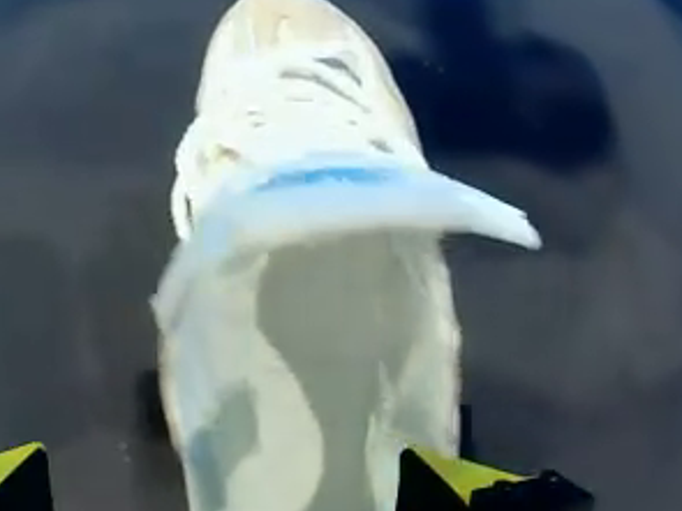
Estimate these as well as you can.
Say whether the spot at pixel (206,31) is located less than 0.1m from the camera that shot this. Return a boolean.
false

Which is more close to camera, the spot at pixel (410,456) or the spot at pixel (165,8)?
spot at pixel (410,456)

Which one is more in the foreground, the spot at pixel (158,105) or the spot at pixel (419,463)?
spot at pixel (419,463)

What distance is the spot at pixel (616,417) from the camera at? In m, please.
0.24

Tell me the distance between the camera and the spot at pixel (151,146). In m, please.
0.24

